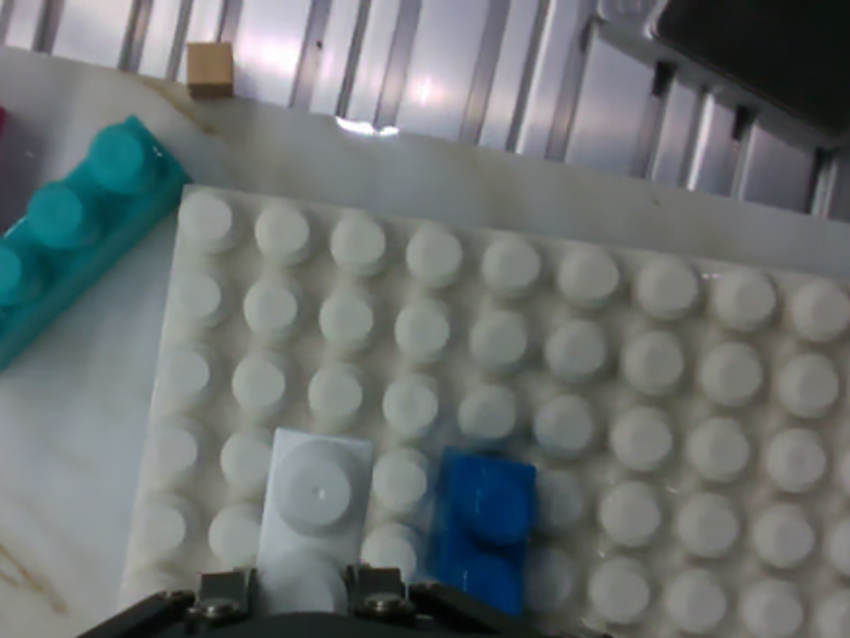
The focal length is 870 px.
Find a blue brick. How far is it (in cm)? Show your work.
Position in the image: (484, 522)
Endpoints: (433, 524), (529, 539)
Size in the image = sqrt((529 - 433)^2 + (539 - 524)^2) = 97 px
True size ≈ 3.7 cm
Depth = focal length * true size / size in the image = 870 * 3.7 / 97 = 33.2 cm
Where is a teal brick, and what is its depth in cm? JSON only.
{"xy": [49, 245], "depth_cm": 34.7}
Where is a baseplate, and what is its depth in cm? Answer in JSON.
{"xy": [699, 406], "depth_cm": 36.7}
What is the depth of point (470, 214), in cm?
40.1
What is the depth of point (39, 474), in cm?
39.8
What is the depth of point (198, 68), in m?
0.381
